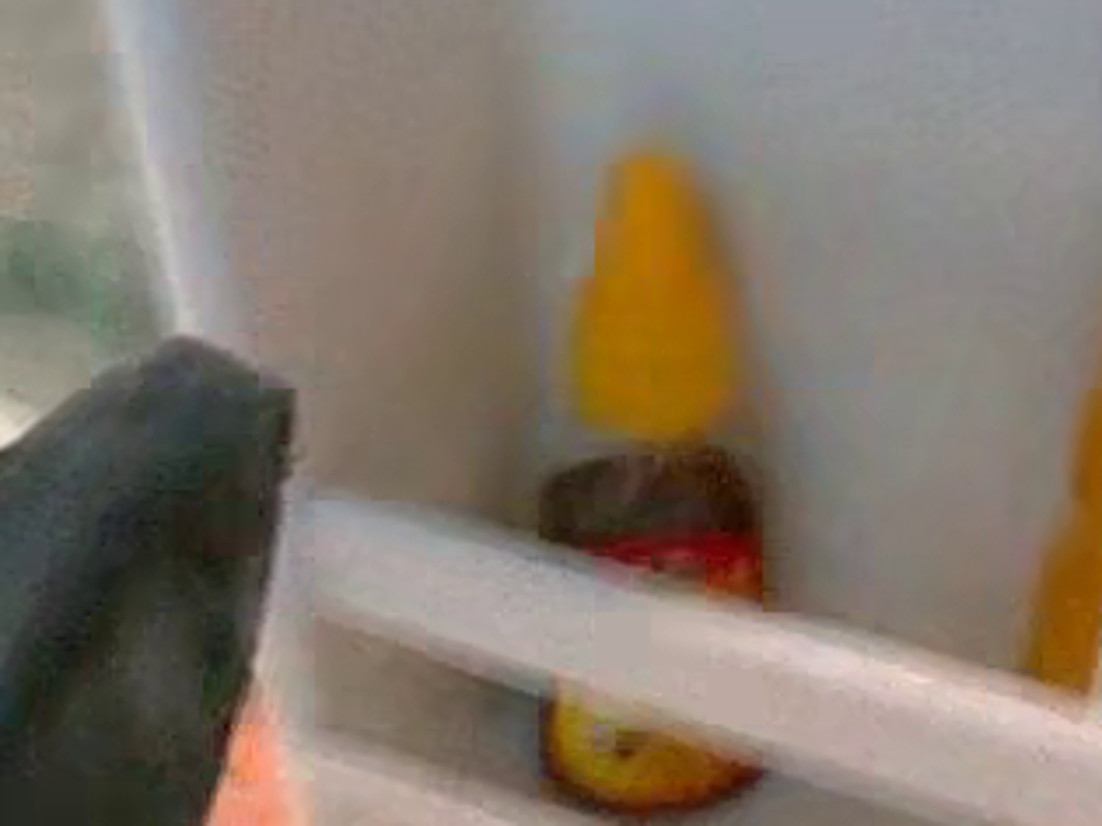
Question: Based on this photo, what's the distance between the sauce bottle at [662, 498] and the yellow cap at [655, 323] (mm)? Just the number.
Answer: 37

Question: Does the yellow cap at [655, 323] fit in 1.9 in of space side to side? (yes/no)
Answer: Yes.

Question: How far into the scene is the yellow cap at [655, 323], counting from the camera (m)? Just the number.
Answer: 0.259

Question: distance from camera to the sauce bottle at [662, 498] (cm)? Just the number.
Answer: 27.3

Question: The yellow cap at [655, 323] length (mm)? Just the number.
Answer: 54

